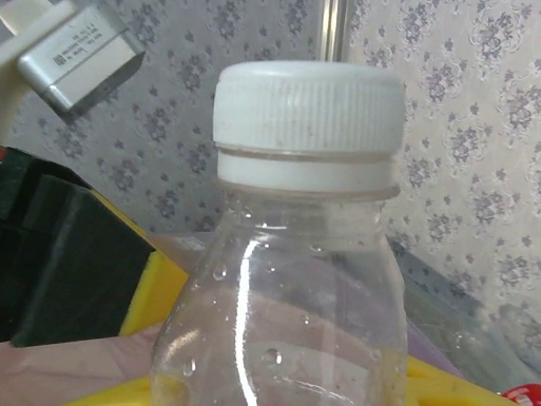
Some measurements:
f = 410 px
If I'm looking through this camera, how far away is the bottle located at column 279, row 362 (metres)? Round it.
approximately 0.06 m
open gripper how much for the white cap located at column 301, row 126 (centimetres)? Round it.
approximately 2 cm
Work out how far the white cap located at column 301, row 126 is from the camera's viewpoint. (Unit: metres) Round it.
approximately 0.06 m
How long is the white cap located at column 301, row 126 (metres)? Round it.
approximately 0.03 m
